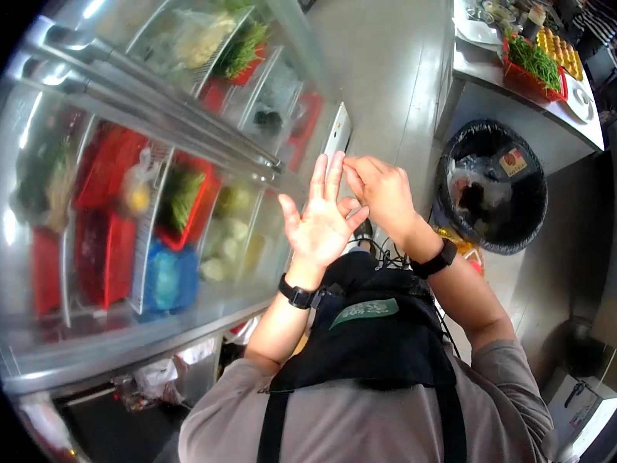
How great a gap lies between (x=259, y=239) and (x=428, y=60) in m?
1.89

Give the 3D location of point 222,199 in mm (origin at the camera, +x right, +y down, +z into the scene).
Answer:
(-313, -113, 813)

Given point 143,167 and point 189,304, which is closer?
point 143,167

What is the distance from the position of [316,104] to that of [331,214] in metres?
0.93

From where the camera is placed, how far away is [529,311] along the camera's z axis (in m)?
1.09

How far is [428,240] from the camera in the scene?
29.4 cm

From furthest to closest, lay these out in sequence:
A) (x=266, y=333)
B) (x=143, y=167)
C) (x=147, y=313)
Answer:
(x=147, y=313) → (x=143, y=167) → (x=266, y=333)

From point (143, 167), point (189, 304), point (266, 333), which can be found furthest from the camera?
point (189, 304)

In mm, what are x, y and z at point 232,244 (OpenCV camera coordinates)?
(-305, 52, 921)

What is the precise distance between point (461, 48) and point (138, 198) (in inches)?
47.28

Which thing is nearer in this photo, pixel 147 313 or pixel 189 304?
pixel 147 313

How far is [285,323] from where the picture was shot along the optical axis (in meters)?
0.36

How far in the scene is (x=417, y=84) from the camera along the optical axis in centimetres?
144.9

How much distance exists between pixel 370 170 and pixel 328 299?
0.700 feet

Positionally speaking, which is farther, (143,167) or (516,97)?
(516,97)

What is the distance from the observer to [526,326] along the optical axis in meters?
1.09

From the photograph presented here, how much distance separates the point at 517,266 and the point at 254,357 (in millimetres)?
1694

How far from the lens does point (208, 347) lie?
0.73 meters

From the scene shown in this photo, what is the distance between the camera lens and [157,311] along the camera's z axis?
55.5 centimetres

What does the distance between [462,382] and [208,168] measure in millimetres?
676

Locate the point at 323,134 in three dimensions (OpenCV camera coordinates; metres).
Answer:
(0.068, -0.490, 1.123)

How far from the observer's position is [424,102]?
138.1 centimetres

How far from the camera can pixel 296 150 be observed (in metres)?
1.01
